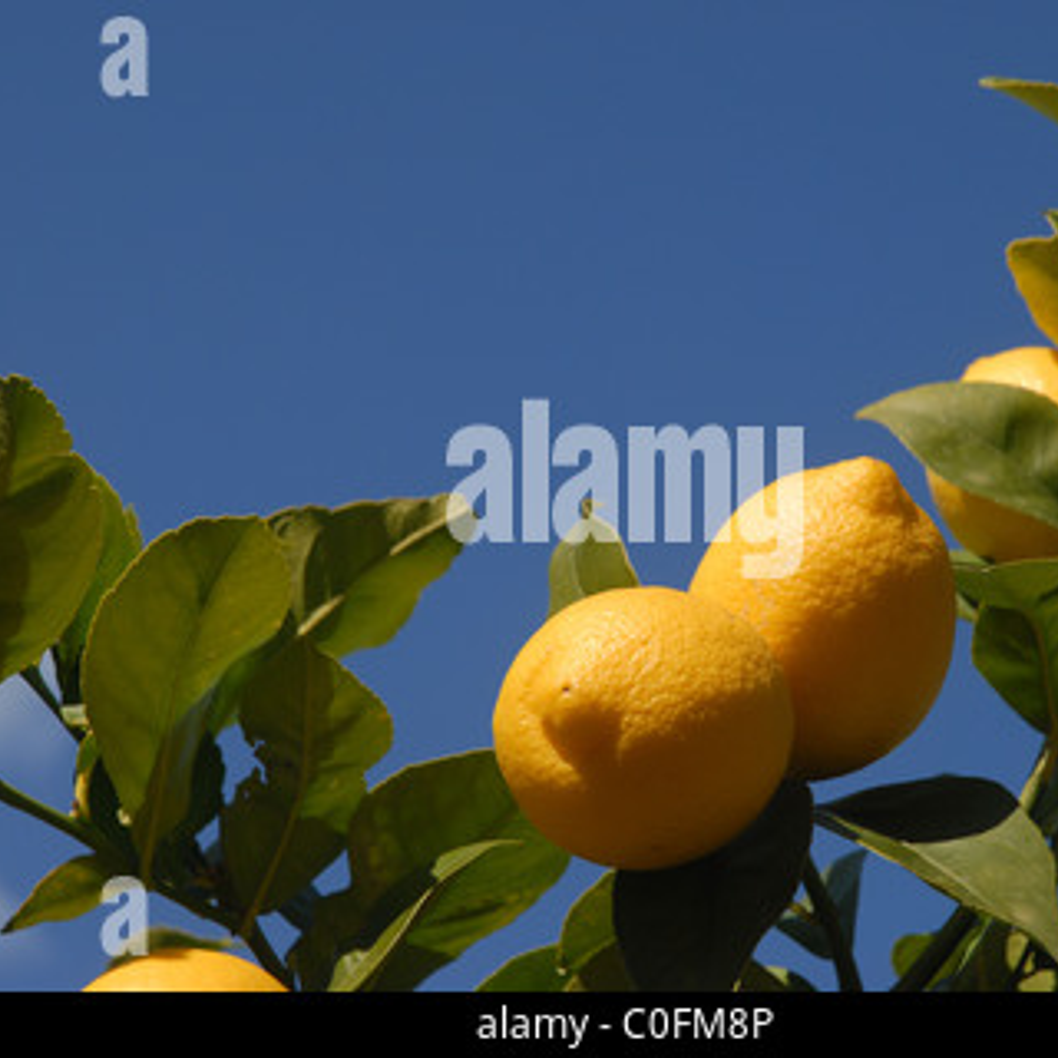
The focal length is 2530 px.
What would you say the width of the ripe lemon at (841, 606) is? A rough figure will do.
0.06 m
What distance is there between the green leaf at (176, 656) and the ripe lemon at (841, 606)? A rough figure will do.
0.16 m
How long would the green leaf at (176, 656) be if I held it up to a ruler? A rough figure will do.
0.09 m
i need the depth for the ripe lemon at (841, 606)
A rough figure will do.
0.62 m
